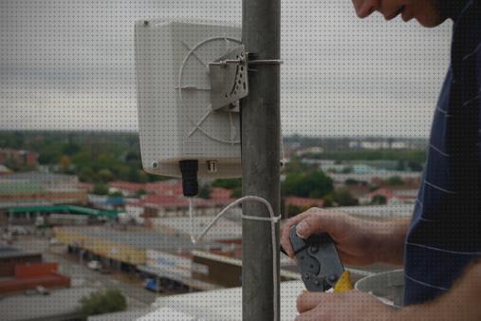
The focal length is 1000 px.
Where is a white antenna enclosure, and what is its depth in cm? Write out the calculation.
Pixel: (184, 98)
Endpoints: (173, 22), (199, 176)
Apparent size = √((199 − 173)² + (176 − 22)²) = 156 px
True size ≈ 28.7 cm
Distance from the camera = focal length × true size ÷ apparent size = 1000 × 28.7 ÷ 156 = 184.0 cm
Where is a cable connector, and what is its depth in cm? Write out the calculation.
Pixel: (189, 177)
Endpoints: (188, 160), (191, 197)
Apparent size = √((191 − 188)² + (197 − 160)²) = 37 px
True size ≈ 7.0 cm
Distance from the camera = focal length × true size ÷ apparent size = 1000 × 7.0 ÷ 37 = 189.2 cm
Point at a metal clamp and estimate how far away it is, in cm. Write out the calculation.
Pixel: (232, 77)
Endpoints: (212, 107), (251, 53)
Apparent size = √((251 − 212)² + (107 − 53)²) = 67 px
True size ≈ 11.9 cm
Distance from the camera = focal length × true size ÷ apparent size = 1000 × 11.9 ÷ 67 = 177.6 cm
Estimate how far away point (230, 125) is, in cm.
182.4
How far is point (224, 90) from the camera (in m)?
1.780
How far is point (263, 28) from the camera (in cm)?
172.2
